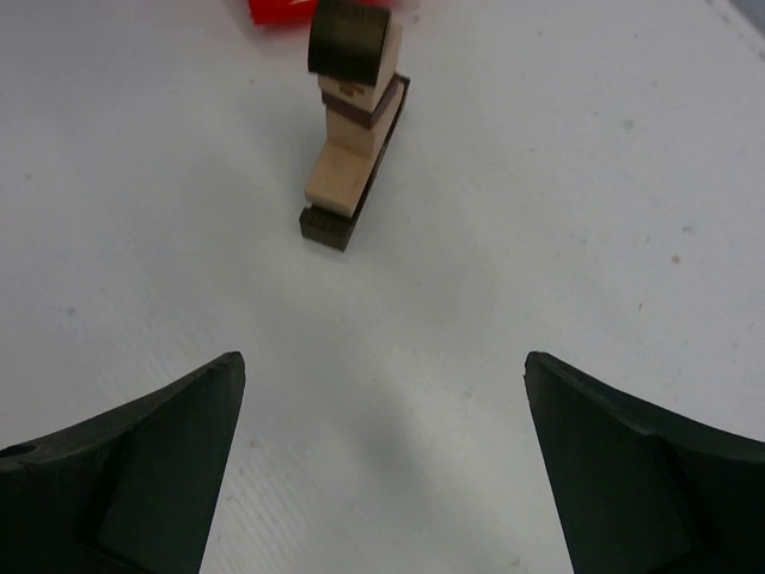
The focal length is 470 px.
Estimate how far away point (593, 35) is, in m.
0.349
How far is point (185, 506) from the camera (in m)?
0.104
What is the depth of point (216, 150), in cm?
29.8
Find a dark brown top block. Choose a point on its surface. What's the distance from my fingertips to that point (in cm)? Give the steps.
Where the fingertips would meet: at (387, 351), depth ≈ 14.9 cm
Dark brown top block: at (349, 30), depth ≈ 19.4 cm
Ahead = object depth - fingertip depth = 19.4 - 14.9 = 4.5 cm
Right of the fingertips ≈ -1.6 cm
Down from the fingertips ≈ -12.7 cm
Straight-line distance = √(ahead² + right² + down²) = √(4.5² + (-1.6)² + (-12.7)²) = 13.6 cm
